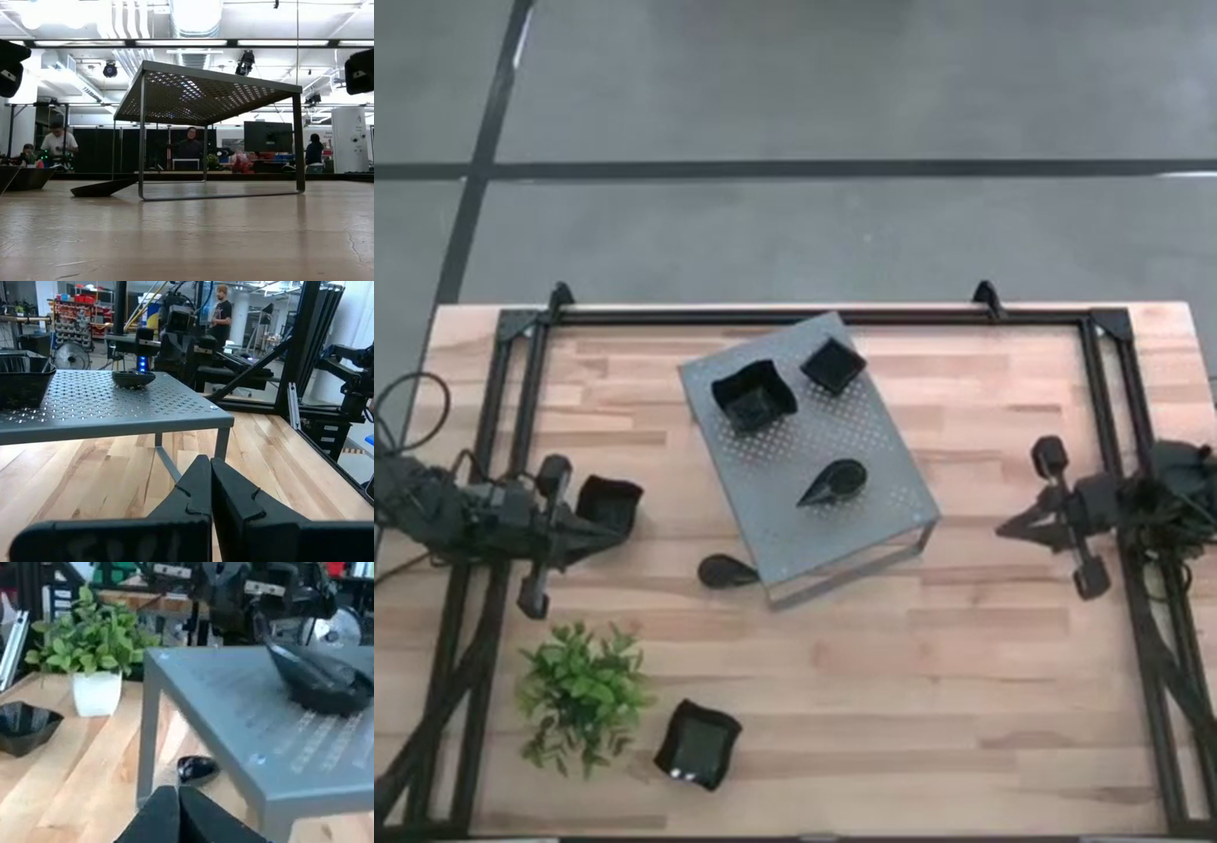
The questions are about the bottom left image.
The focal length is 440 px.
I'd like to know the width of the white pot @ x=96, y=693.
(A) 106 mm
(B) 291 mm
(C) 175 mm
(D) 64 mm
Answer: D
